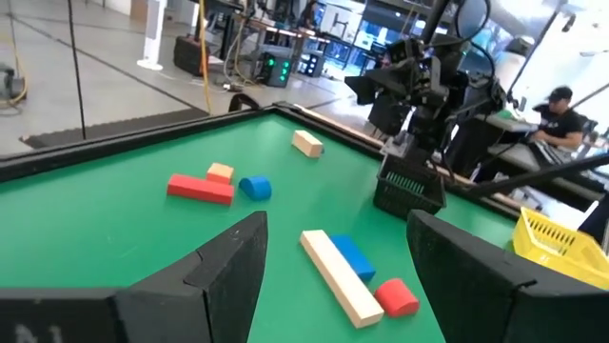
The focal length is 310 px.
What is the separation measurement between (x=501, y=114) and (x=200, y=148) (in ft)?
3.379

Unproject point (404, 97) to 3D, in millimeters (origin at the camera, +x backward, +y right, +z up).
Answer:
(-525, 167, 131)

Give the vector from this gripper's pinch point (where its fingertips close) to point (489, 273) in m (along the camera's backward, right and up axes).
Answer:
(0.045, 0.028, -0.002)

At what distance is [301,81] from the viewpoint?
17.485 ft

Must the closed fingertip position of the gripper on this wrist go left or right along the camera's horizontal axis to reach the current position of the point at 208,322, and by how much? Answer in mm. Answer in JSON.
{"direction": "left", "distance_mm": 29}

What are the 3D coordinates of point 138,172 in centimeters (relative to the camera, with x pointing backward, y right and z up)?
(-38.2, -21.0, 0.2)

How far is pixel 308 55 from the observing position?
16.626 ft

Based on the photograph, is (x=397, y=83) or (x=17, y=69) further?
(x=17, y=69)

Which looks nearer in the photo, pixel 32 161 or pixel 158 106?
pixel 32 161

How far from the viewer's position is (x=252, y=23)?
183.11 inches

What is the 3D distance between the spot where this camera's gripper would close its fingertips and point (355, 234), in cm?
31.2

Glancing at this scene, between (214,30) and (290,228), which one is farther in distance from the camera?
(214,30)

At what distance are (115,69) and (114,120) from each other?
4.937ft

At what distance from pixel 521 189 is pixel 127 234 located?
3.031 feet

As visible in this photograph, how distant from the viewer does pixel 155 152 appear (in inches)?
17.17

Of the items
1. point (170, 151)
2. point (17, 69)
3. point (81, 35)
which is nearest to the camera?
point (170, 151)

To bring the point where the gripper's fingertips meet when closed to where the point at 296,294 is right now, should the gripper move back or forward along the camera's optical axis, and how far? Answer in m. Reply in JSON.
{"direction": "forward", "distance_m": 0.181}

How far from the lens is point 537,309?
0.053m

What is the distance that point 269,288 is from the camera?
288 mm

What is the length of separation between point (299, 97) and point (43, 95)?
2929mm

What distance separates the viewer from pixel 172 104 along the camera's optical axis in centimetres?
312.3

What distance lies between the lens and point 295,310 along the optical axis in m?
0.275

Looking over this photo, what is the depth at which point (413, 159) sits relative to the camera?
693mm

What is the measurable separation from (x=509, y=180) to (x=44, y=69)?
3805 millimetres

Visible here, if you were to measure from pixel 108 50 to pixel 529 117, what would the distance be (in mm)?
4738

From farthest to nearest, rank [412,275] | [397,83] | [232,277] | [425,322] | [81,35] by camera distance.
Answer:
[81,35] > [397,83] > [412,275] > [425,322] > [232,277]

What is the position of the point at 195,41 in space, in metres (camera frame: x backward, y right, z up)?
(-4.367, -1.588, 1.894)
